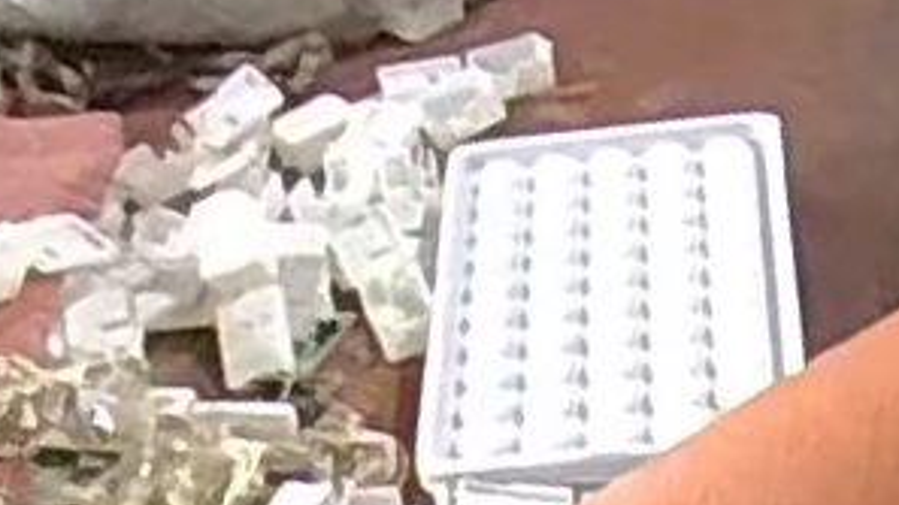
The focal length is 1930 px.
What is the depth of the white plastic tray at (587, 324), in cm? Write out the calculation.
Endpoints: (430, 301), (801, 301)
True span ≈ 9.7 cm
Span in pixels = 801 − 430 = 371 px
Distance from the camera = focal length × true span ÷ span in pixels = 1930 × 9.7 ÷ 371 = 50.5 cm
